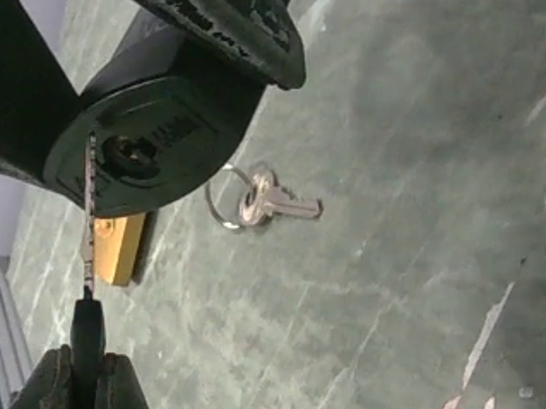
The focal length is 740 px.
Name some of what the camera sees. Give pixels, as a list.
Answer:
- key [89,237]

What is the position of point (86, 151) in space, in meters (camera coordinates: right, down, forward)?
(-0.041, -0.012, 0.160)

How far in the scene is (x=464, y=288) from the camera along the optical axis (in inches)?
6.82

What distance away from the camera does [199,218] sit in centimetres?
30.0

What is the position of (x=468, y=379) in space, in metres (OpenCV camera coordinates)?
(0.041, 0.038, 0.167)

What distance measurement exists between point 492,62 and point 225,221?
118 mm

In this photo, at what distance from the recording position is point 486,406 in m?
0.161

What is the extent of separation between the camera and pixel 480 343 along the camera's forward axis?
0.547 feet

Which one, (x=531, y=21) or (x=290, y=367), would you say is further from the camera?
(x=290, y=367)

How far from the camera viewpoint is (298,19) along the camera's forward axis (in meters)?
0.260

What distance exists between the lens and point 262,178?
0.258 metres

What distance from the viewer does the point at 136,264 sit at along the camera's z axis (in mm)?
350

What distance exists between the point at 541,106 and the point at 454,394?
0.062 meters

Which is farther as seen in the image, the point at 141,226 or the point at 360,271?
the point at 141,226

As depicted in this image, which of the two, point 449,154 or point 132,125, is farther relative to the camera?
point 449,154

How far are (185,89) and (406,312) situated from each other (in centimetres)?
8.2

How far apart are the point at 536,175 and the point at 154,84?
8.0 centimetres

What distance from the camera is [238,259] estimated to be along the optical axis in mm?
265
